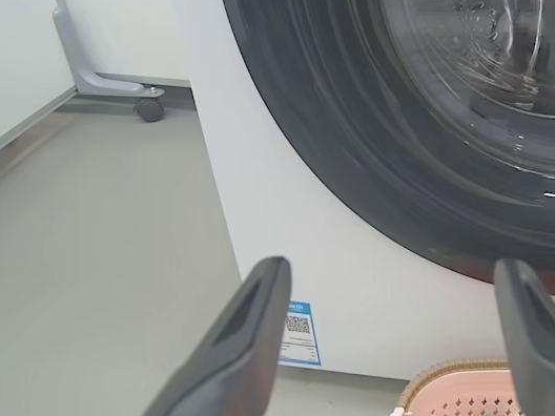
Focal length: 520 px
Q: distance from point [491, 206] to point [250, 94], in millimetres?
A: It comes to 195 mm.
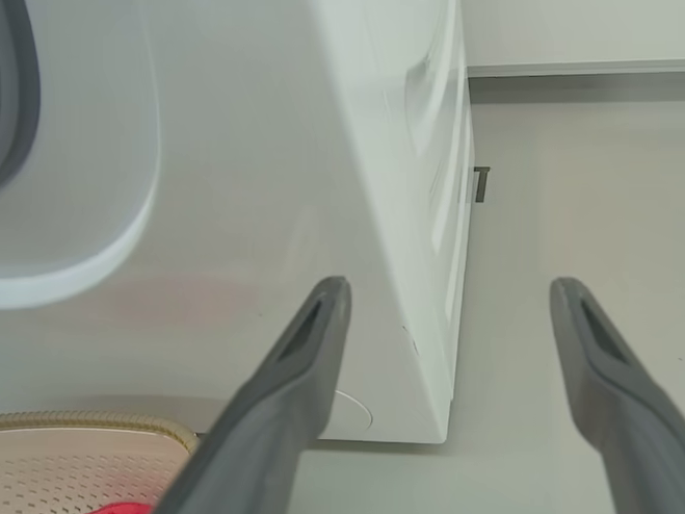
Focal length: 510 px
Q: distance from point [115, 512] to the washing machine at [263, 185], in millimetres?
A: It comes to 296 mm.
